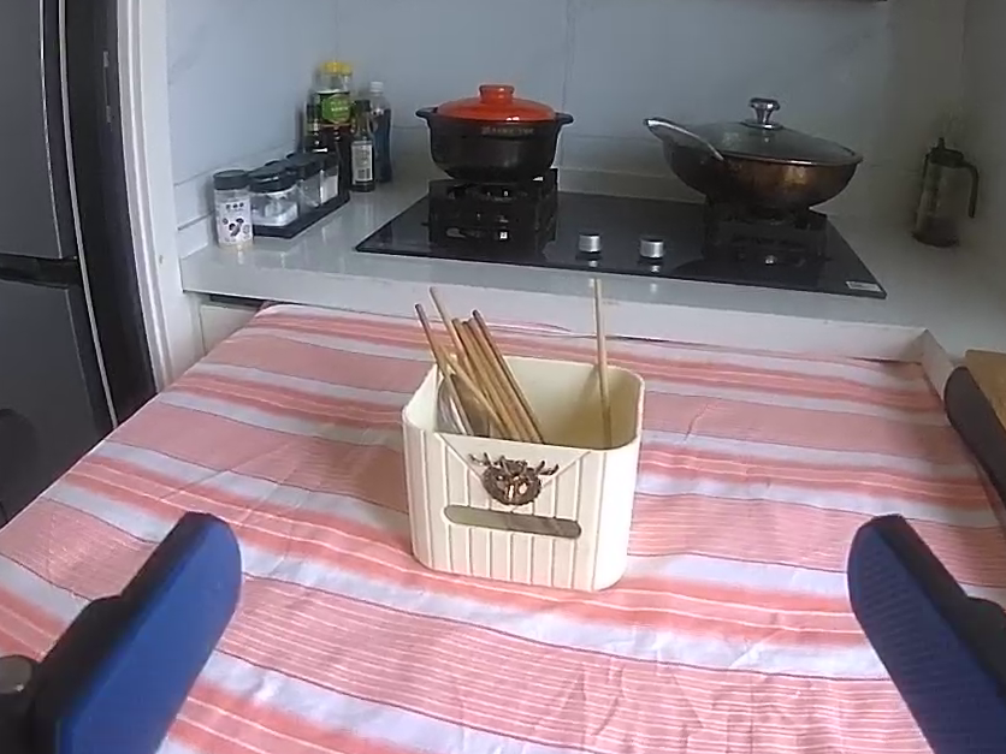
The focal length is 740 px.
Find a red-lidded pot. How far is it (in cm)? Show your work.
Pixel: (490, 136)
Endpoints: (430, 133), (558, 133)
Size in pixels = 558 - 430 = 128 px
Real size ≈ 20.3 cm
Distance from the camera = focal length * real size / size in pixels = 740 * 20.3 / 128 = 117.4 cm
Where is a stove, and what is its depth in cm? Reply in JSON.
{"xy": [490, 223], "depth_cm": 114.5}
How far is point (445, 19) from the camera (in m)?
1.381
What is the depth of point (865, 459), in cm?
66.6
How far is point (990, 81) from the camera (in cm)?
108.7
